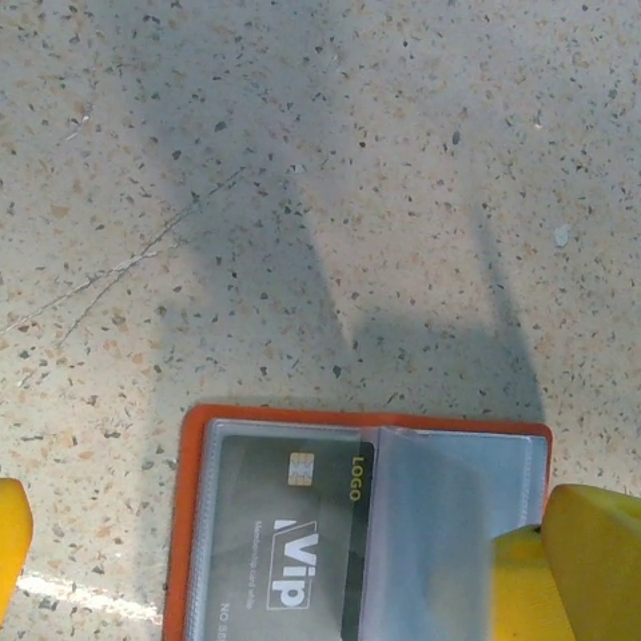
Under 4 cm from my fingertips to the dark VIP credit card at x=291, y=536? no
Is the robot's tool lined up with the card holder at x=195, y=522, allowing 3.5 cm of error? no
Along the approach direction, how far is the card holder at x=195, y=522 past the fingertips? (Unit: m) I'd say 0.059 m.
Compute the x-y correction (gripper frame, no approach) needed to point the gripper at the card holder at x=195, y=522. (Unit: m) The sideways and vertical offset from the gripper's axis to the card holder at x=195, y=522 is 0.030 m to the left and 0.070 m down.
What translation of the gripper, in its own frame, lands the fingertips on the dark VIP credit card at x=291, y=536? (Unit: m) It's 0.003 m to the right, 0.080 m down and 0.062 m forward.
